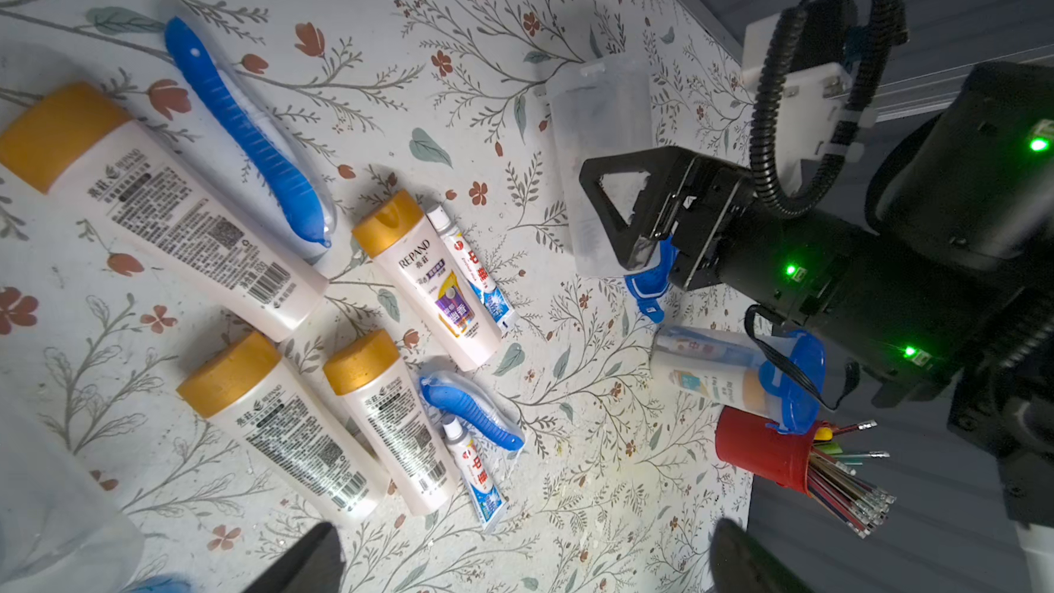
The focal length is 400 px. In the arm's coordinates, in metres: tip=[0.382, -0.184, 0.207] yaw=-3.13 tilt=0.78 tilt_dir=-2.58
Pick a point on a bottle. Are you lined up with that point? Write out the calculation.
Bottle: pixel (84, 154)
Spot straight below the gripper: (318, 381)
Offset right in the image ≈ -0.085 m
Offset up in the image ≈ 0.104 m
Image right, in the arm's axes = (cos(yaw), sin(yaw)) = (cos(-3.13), sin(-3.13)) = (-1.000, -0.012)
Image up, in the arm's axes = (-sin(yaw), cos(yaw)) = (0.012, -1.000)
Move = offset right × image right + offset up × image up = -0.085 × (-1.000, -0.012) + 0.104 × (0.012, -1.000) = (0.086, -0.103) m
Goal = tip + move = (0.382, -0.184) + (0.086, -0.103) = (0.468, -0.287) m
Length of the move = √(0.086² + (-0.103)²) = 0.134 m
Lined up (within 0.02 m)? 0.134 ≥ 0.02, so no
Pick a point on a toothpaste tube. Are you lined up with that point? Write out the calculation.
Toothpaste tube: pixel (491, 297)
Spot straight below the gripper: (318, 381)
Offset right in the image ≈ 0.117 m
Offset up in the image ≈ 0.042 m
Image right, in the arm's axes = (cos(yaw), sin(yaw)) = (cos(-3.13), sin(-3.13)) = (-1.000, -0.012)
Image up, in the arm's axes = (-sin(yaw), cos(yaw)) = (0.012, -1.000)
Move = offset right × image right + offset up × image up = 0.117 × (-1.000, -0.012) + 0.042 × (0.012, -1.000) = (-0.116, -0.043) m
Goal = tip + move = (0.382, -0.184) + (-0.116, -0.043) = (0.266, -0.227) m
Length of the move = √((-0.116)² + (-0.043)²) = 0.124 m
Lined up (within 0.02 m)? 0.124 ≥ 0.02, so no
